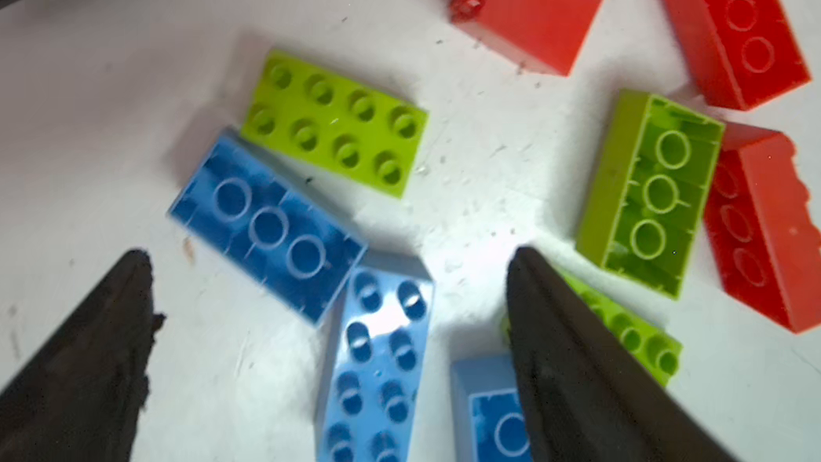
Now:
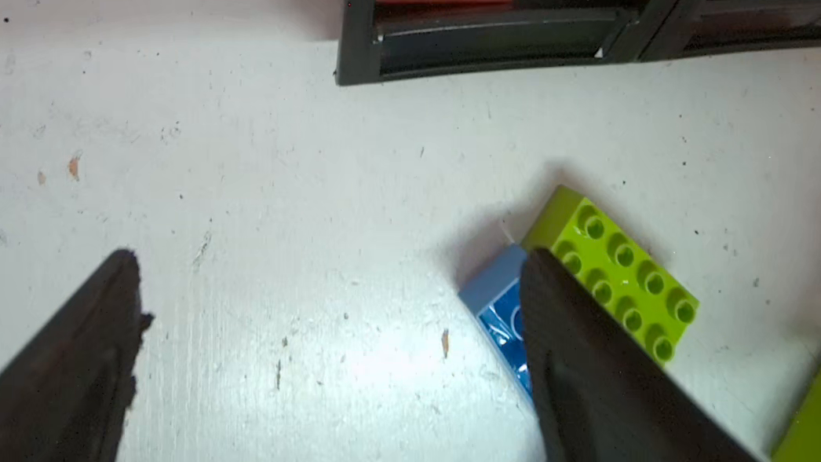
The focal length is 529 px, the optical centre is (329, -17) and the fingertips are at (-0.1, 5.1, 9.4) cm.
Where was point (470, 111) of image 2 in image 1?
[150, 6]
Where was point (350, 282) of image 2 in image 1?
[65, 226]
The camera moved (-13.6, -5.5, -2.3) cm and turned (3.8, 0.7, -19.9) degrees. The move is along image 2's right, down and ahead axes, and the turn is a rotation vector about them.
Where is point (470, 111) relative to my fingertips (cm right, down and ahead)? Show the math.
In image 1: (150, 6)
Lens distortion: small
Corrected for the turn = (150, 6) rotated by (-3.8, -0.7, 19.9) degrees = (140, -23)
Parallax in x = 140 - 470 = -330 px
Pixels from centre = 140 - 329 = -189 px
Depth = (focal length * move right - pixels from centre * move ahead) / parallax = (529 * (-13.6) - (-189) * (-2.3)) / (-330) = (-7194.4 - 434.7) / (-330) = -7629.1 / (-330) = 23.1 cm
Right of the camera: about 6.2 cm
Down from the camera: about 5.2 cm
From the fingertips = (right, down, depth) - fingertips = (6.2, 5.2, 23.1) - (-0.1, 5.1, 9.4) = (6.3, 0.1, 13.7) cm
Is that point where the fingertips would close? no
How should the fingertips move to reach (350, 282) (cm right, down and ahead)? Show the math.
In image 1: (65, 226)
Lens distortion: small
Corrected for the turn = (65, 226) rotated by (-3.8, -0.7, 19.9) degrees = (-26, 160)
Parallax in x = -26 - 350 = -376 px
Pixels from centre = -26 - 329 = -355 px
Depth = (focal length * move right - pixels from centre * move ahead) / parallax = (529 * (-13.6) - (-355) * (-2.3)) / (-376) = (-7194.4 - 816.5) / (-376) = -8010.9 / (-376) = 21.3 cm
Right of the camera: about 0.9 cm
Down from the camera: about 11.2 cm
From the fingertips = (right, down, depth) - fingertips = (0.9, 11.2, 21.3) - (-0.1, 5.1, 9.4) = (1.0, 6.1, 11.9) cm
Is that point where the fingertips would close? no
